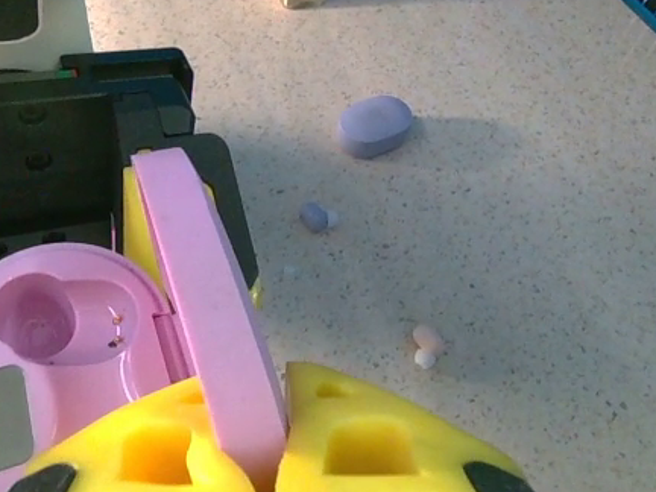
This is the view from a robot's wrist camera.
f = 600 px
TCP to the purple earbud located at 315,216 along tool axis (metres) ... 0.29
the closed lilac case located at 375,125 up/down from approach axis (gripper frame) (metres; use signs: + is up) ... -0.09
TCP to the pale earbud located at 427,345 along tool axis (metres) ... 0.21
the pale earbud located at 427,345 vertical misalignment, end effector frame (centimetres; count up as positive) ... -18
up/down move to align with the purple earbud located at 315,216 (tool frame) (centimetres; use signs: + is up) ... -14
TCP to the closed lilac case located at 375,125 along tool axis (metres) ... 0.35
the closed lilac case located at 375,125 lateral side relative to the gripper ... right
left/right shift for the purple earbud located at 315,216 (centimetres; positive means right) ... 4
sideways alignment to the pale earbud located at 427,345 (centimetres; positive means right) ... 10
